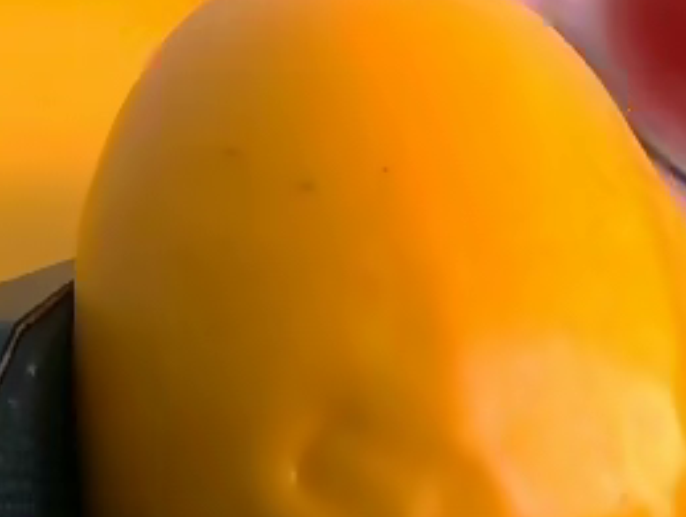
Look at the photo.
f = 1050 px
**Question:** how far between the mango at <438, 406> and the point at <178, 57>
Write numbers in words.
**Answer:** Four centimetres.

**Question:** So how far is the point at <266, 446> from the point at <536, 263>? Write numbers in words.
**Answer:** Two centimetres.

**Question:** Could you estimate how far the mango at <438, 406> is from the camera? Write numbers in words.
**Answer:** Six centimetres.

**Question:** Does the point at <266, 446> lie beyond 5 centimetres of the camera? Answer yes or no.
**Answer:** Yes.

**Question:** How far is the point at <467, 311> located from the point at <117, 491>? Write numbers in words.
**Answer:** Three centimetres.

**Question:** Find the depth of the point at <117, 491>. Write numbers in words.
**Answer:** Eight centimetres.

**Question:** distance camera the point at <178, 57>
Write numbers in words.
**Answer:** Nine centimetres.

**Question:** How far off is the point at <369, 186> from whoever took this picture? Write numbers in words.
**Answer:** Seven centimetres.

